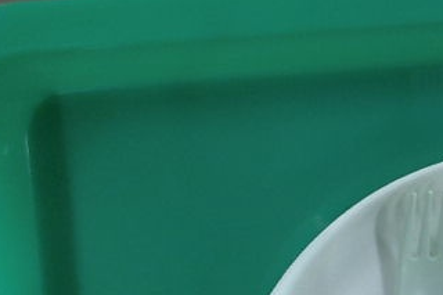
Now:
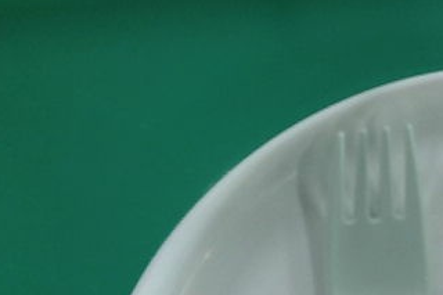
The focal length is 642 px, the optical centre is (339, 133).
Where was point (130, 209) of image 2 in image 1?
[253, 243]
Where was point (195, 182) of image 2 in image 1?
[301, 224]
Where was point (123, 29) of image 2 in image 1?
[256, 111]
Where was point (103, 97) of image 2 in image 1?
[238, 160]
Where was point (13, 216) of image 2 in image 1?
[165, 246]
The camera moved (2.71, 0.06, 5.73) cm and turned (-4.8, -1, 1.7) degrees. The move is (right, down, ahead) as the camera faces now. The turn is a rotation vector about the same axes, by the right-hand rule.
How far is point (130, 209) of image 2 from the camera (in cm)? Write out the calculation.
Match in image 1: (253, 243)
Lens distortion: small
With the camera's turn undone = (253, 243) rotated by (4.8, 1, -1.7) degrees = (268, 190)
Parallax in x = 268 - 130 = 138 px
Pixels from centre = 268 - 339 = -71 px
Depth = (focal length × move right - pixels from centre × move ahead) / parallax = (642 × 2.71 - (-71) × 5.73) / 138 = (1739.82 - (-406.83)) / 138 = 2146.65 / 138 = 15.6 cm
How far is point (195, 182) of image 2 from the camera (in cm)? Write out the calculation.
Match in image 1: (301, 224)
Lens distortion: small
With the camera's turn undone = (301, 224) rotated by (4.8, 1, -1.7) degrees = (314, 171)
Parallax in x = 314 - 195 = 119 px
Pixels from centre = 314 - 339 = -25 px
Depth = (focal length × move right - pixels from centre × move ahead) / parallax = (642 × 2.71 - (-25) × 5.73) / 119 = (1739.82 - (-143.25)) / 119 = 1883.07 / 119 = 15.8 cm
